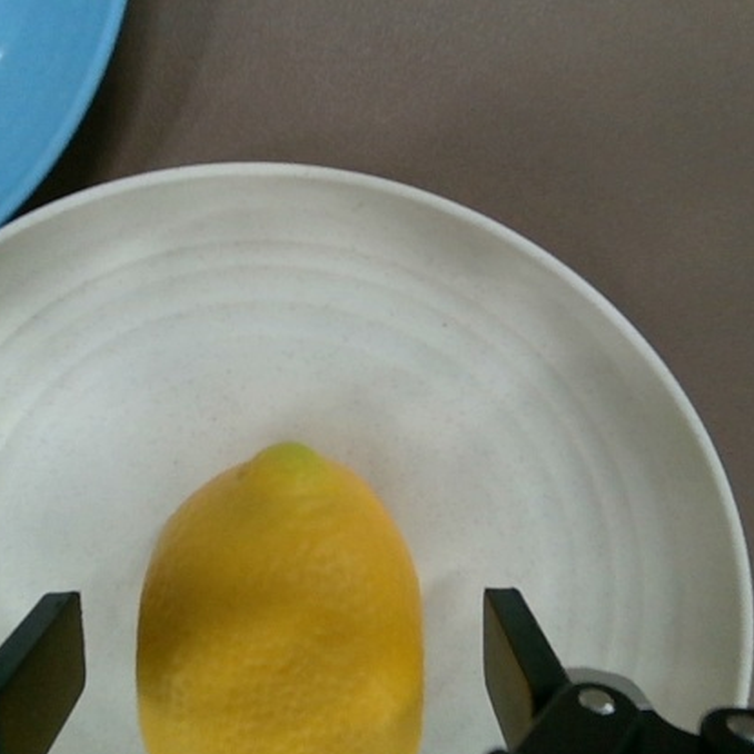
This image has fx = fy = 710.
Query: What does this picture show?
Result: A yellow lemon sits on an off-white plate between two dark gripper fingers, with part of a blue dish at the top left on a brownish-grey surface.
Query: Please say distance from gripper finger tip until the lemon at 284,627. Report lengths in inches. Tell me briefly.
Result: The fingertips are 1.4 in from the lemon at 284,627.
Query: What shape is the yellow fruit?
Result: Oval, with a slightly pointed tip
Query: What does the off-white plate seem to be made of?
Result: It seems to be made of ceramic or a similar hard, speckled material.
